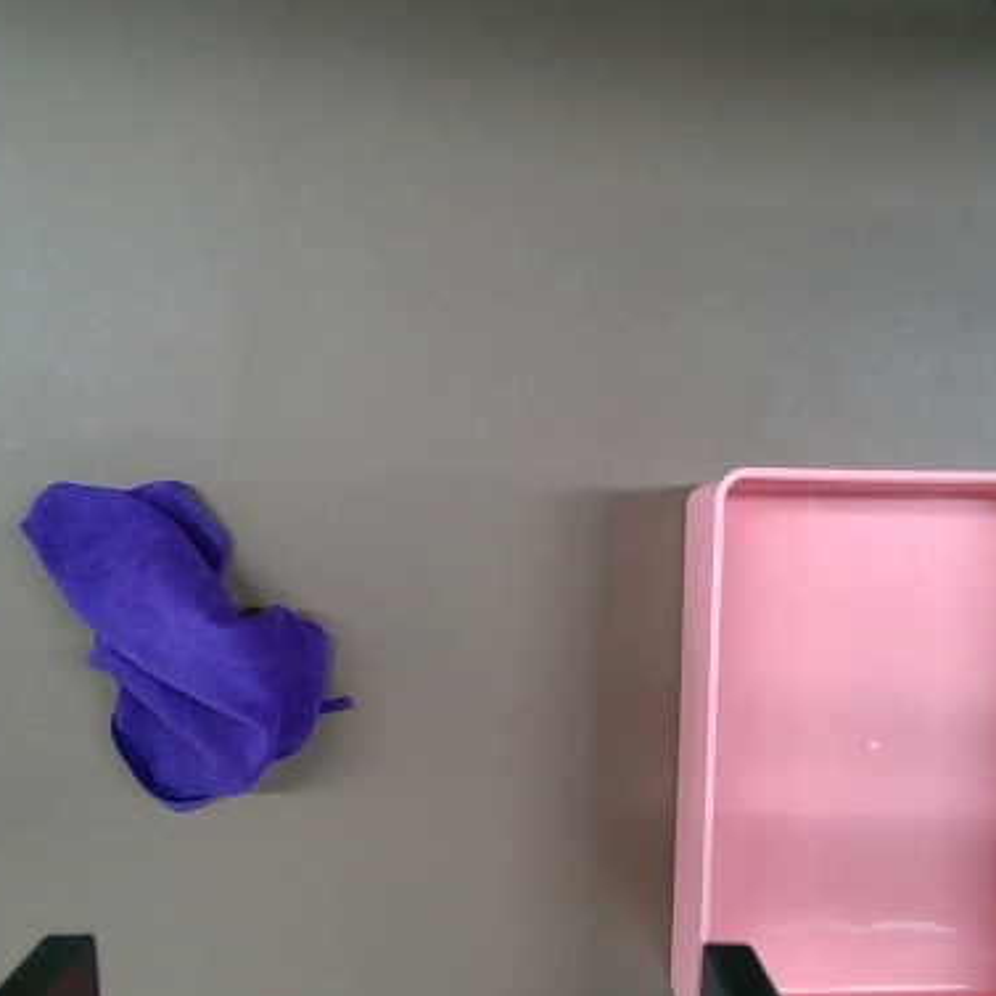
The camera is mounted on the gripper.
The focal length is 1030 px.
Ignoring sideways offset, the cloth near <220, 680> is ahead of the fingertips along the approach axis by 0.345 metres.
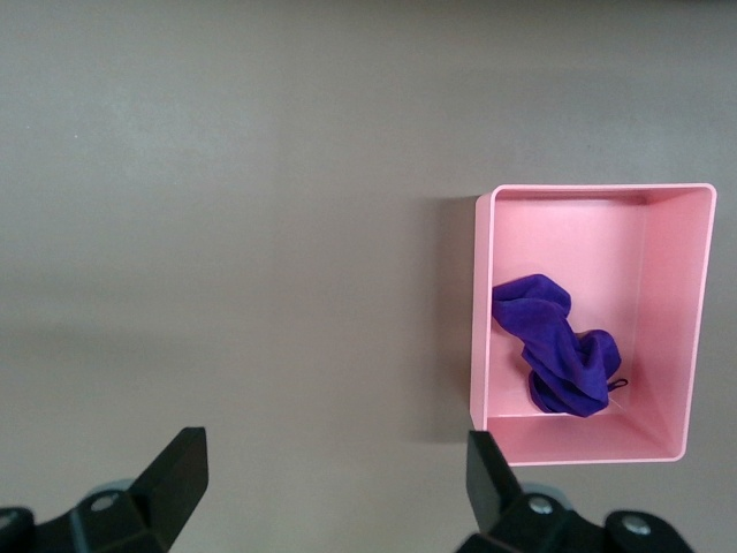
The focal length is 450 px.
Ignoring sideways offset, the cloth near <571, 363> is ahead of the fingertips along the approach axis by 0.358 metres.
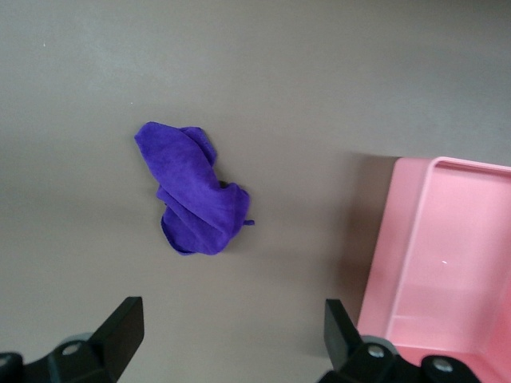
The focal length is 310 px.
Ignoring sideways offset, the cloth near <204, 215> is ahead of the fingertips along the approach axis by 0.221 metres.
